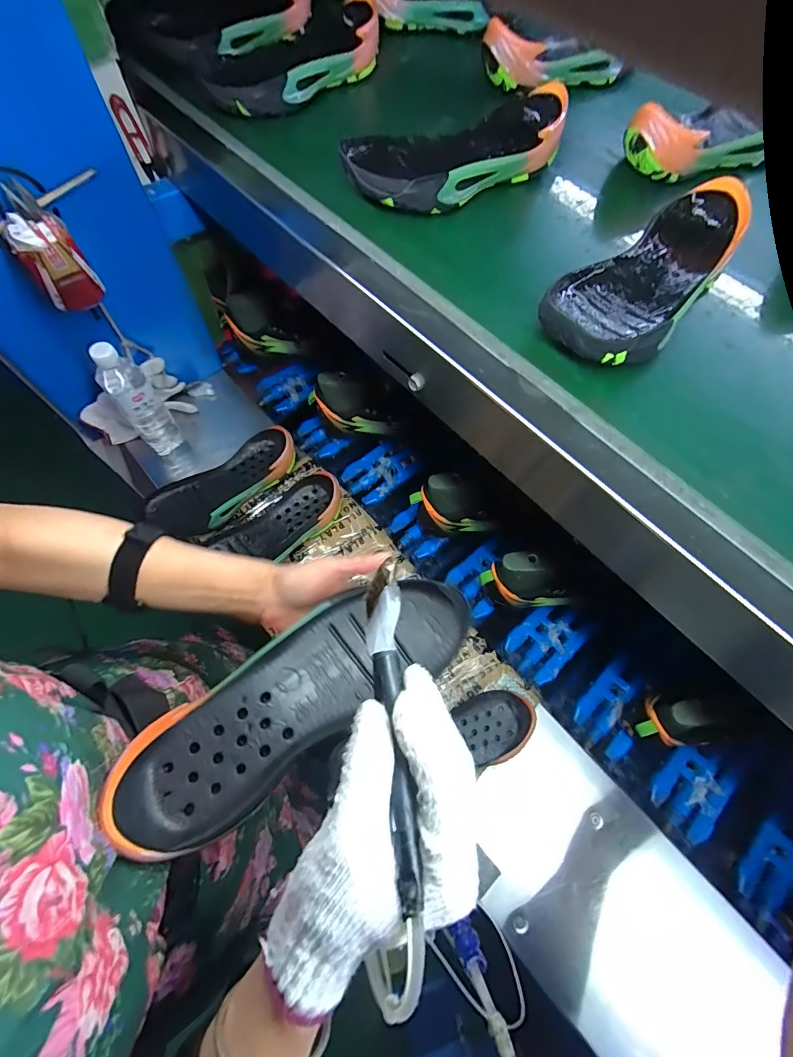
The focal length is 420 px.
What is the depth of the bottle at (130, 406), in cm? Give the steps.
Opposite edges: (95, 342), (173, 450)
True span ≈ 21.6 cm
Span in the image = √((173 - 95)² + (450 - 342)²) = 133 px
Depth = focal length · true span / span in the image = 420 · 21.6 / 133 = 68.2 cm
